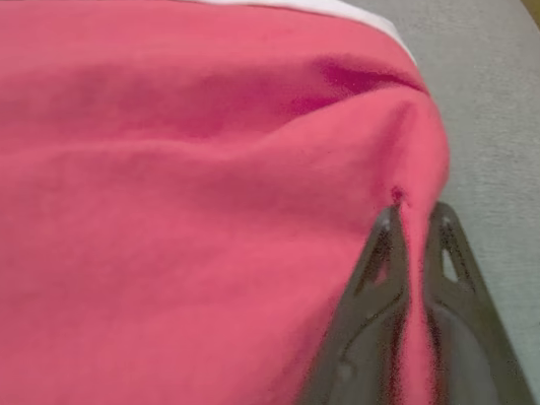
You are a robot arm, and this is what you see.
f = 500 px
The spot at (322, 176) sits 5.1 inches from the camera.
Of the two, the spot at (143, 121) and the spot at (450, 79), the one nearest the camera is the spot at (143, 121).
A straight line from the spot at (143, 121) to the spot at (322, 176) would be 2.3 inches long.
